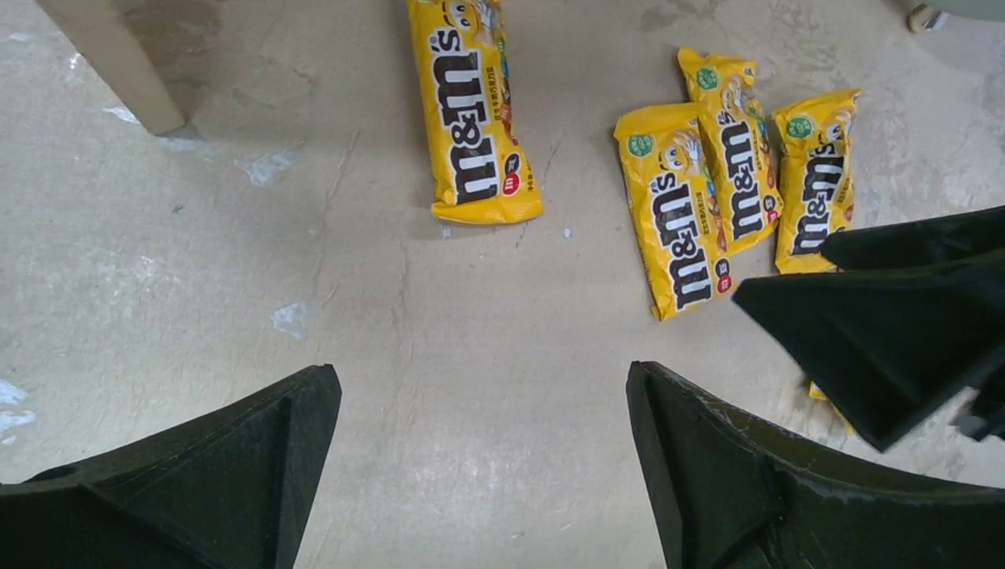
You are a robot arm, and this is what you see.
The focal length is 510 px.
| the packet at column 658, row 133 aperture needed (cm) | 5 |
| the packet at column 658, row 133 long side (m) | 0.12 |
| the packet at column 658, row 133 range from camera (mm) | 292 |
